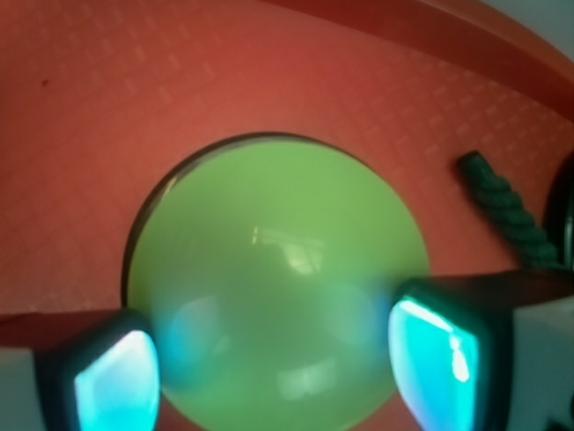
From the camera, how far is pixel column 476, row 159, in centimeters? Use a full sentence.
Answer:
Seen from the camera, pixel column 476, row 159 lies at a depth of 10.3 centimeters.
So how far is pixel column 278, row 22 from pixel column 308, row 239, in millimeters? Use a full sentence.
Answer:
The direct distance between pixel column 278, row 22 and pixel column 308, row 239 works out to 81 millimeters.
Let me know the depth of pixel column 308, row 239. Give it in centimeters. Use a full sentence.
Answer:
In this image, the depth of pixel column 308, row 239 is roughly 6.9 centimeters.
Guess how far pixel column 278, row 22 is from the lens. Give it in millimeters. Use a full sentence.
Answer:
In this image, the depth of pixel column 278, row 22 is roughly 103 millimeters.
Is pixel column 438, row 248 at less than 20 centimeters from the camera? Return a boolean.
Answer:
True
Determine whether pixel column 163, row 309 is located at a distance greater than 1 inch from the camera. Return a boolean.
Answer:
True
